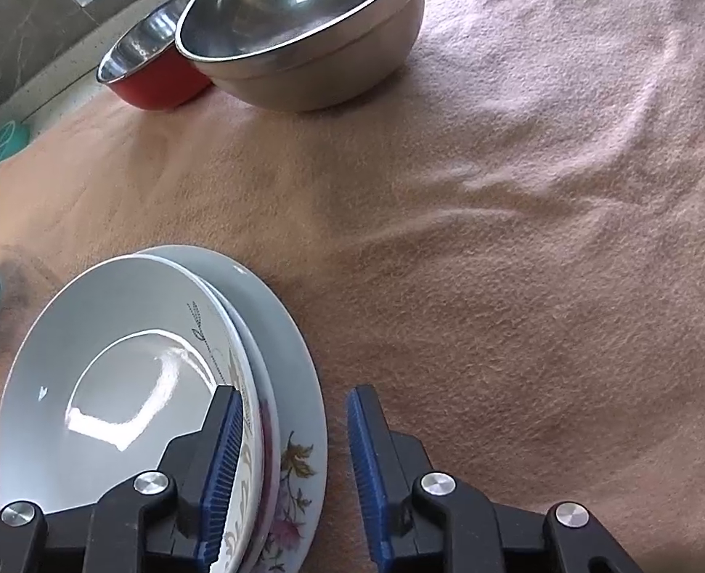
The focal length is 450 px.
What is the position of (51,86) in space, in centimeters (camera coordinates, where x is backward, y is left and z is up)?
(-50.0, 43.1, 29.8)

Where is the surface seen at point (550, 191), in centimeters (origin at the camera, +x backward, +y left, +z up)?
(-18.7, -9.1, 4.2)

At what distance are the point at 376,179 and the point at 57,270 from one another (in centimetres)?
24.8

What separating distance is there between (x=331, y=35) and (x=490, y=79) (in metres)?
0.098

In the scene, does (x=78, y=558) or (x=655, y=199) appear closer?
(x=78, y=558)

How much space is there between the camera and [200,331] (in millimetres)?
181

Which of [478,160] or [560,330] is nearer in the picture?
[560,330]

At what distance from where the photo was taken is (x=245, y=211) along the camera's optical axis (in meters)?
0.242

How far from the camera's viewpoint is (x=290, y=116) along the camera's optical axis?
252 millimetres

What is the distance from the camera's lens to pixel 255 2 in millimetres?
242

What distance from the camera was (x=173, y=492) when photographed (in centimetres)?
7.4

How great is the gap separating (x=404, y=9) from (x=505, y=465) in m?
0.202

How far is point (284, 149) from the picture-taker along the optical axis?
24.5 cm

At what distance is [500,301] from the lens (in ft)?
0.587

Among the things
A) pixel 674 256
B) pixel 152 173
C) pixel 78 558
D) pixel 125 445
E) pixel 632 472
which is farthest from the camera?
pixel 152 173

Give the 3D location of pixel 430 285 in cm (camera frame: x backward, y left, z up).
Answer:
(-19.2, -3.4, 0.1)

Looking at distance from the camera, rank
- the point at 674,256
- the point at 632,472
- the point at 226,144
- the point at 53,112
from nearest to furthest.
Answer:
the point at 632,472, the point at 674,256, the point at 226,144, the point at 53,112

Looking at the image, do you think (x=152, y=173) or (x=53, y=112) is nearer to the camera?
(x=152, y=173)

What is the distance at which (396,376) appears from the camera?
18.1 centimetres

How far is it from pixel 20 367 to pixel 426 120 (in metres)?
0.261

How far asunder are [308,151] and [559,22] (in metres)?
0.176

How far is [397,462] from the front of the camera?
89mm
